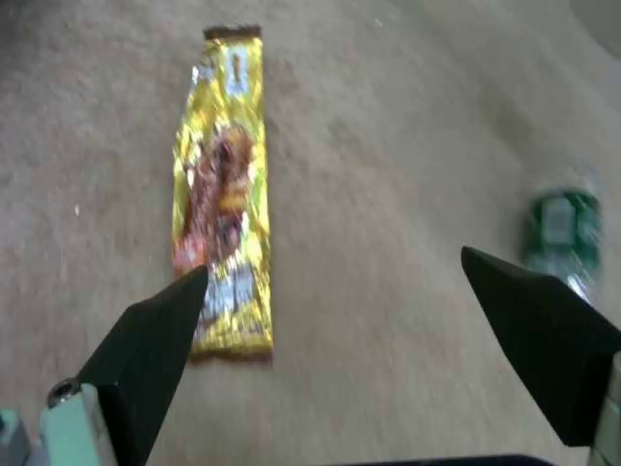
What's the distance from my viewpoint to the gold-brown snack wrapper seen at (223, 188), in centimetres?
approx. 24.8 cm
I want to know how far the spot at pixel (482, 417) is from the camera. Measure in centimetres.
approx. 29.2 cm
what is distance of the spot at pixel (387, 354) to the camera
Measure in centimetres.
approx. 27.5 cm
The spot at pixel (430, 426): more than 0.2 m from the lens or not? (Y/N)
Y
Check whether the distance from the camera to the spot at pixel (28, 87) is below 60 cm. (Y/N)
Y
